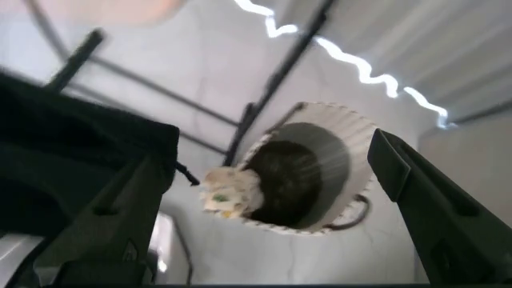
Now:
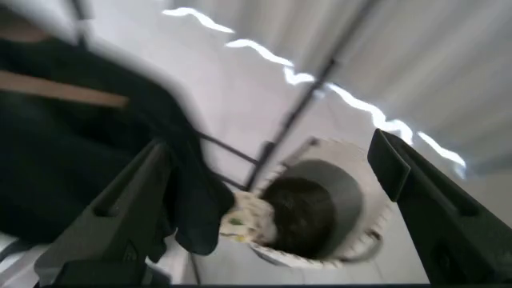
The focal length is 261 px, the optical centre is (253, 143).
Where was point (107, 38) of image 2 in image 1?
out of view
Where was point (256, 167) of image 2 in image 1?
[240, 130]
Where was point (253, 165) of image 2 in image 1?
[236, 128]
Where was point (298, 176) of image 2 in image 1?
[284, 140]
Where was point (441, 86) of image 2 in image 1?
[432, 36]
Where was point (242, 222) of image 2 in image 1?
[227, 198]
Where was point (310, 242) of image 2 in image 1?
[297, 203]
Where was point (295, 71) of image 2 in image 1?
[276, 22]
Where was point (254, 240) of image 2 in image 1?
[241, 214]
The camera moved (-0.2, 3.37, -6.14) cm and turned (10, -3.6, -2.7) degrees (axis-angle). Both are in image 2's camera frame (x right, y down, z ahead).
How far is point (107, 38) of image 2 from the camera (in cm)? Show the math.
Match in image 1: out of view, so can't triangulate
Depth ≈ 131.0 cm
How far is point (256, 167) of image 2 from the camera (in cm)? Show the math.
Match in image 1: (240, 130)
Lens distortion: small
With the camera's turn undone = (240, 130) rotated by (-10, 3.6, 2.7) degrees = (256, 176)
Shift in y = 176 − 167 = 9 px, too small to triangulate
Depth ≈ 119.1 cm
